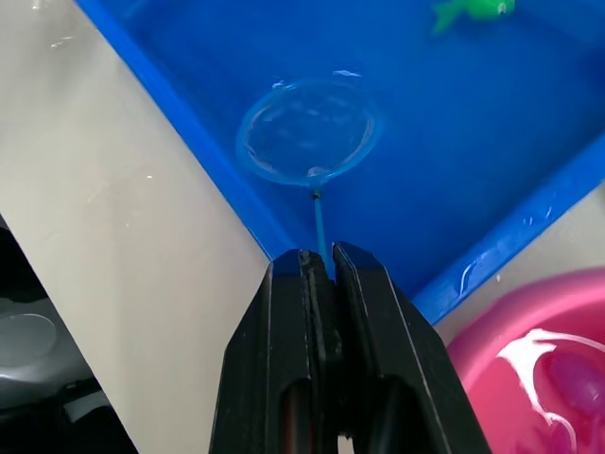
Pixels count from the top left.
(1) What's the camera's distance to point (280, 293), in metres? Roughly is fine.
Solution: 0.07 m
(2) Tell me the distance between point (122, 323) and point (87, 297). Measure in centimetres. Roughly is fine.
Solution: 3 cm
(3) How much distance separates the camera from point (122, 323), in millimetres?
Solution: 211 mm
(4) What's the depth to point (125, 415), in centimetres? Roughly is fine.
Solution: 20 cm
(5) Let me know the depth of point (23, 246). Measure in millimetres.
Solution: 250 mm
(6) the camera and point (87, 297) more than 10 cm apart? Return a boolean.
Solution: true
